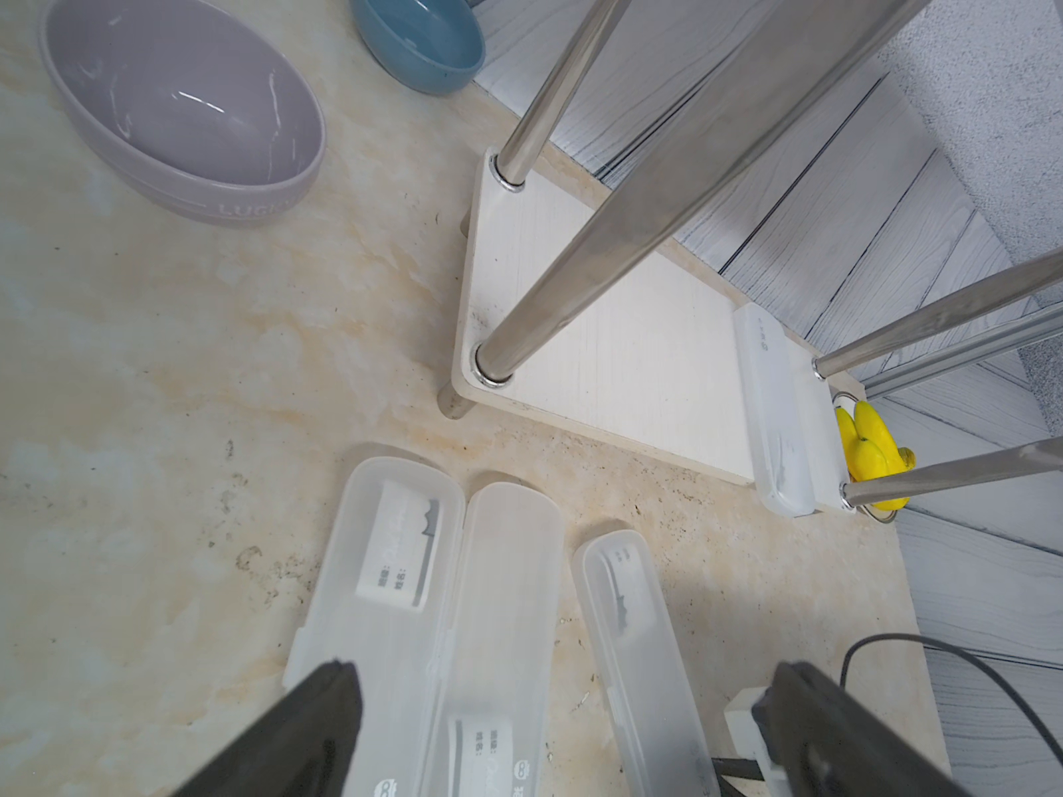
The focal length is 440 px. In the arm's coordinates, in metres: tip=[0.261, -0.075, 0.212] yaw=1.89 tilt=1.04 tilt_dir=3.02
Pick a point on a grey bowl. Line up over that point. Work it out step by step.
Grey bowl: at (189, 103)
Spot straight below the gripper: (338, 653)
Offset right in the picture: about -0.138 m
Offset up in the picture: about 0.274 m
Picture right, in the arm's axes = (cos(yaw), sin(yaw)) = (cos(1.89), sin(1.89)) = (-0.314, 0.949)
Picture up, in the arm's axes = (-sin(yaw), cos(yaw)) = (-0.949, -0.314)
Move = offset right * picture right + offset up * picture up = -0.138 * (-0.314, 0.949) + 0.274 * (-0.949, -0.314) = (-0.217, -0.217) m
Goal = tip + move = (0.261, -0.075) + (-0.217, -0.217) = (0.044, -0.292) m
Distance to move = sqrt((-0.217)^2 + (-0.217)^2) = 0.307 m
Lined up before the move (within 0.02 m)? 0.307 >= 0.02, so no
